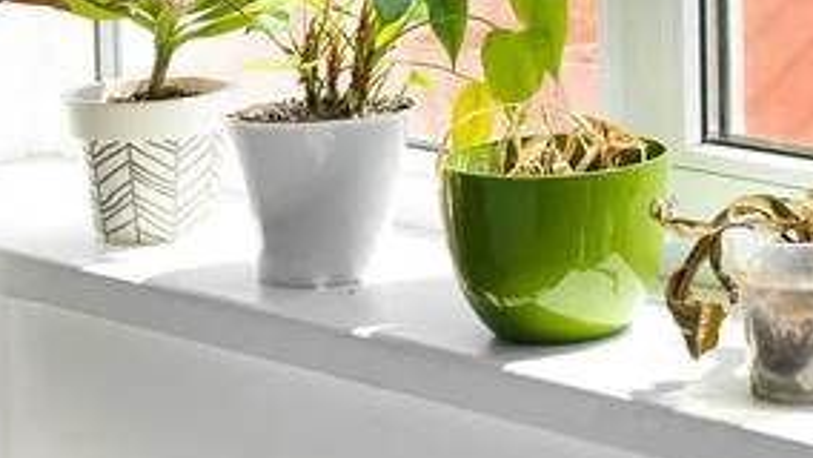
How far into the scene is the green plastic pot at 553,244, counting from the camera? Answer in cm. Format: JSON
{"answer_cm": 230}

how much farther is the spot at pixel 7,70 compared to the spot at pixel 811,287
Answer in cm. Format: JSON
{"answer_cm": 72}

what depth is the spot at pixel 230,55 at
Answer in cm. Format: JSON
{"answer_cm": 285}

